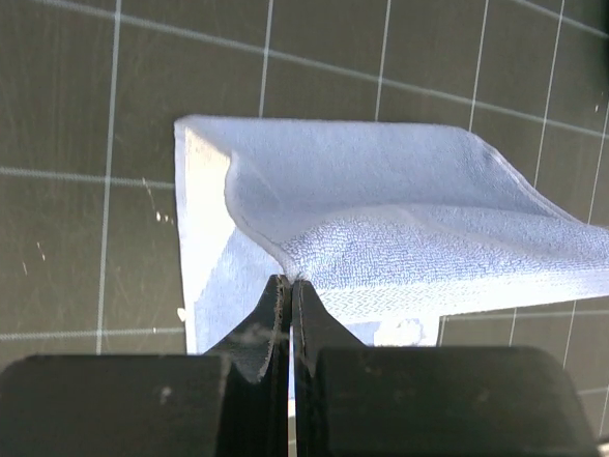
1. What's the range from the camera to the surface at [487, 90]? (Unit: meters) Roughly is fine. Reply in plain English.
Seen from the camera, the surface at [487, 90] lies at a depth of 0.40m.
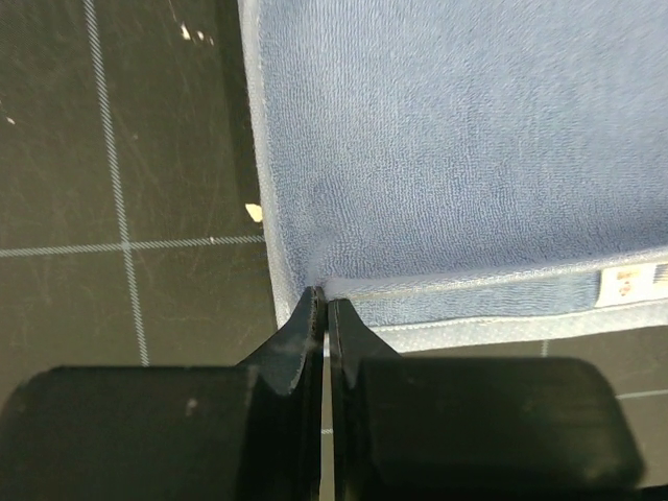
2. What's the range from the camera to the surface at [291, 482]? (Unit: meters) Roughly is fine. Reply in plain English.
Seen from the camera, the surface at [291, 482] lies at a depth of 0.07m.
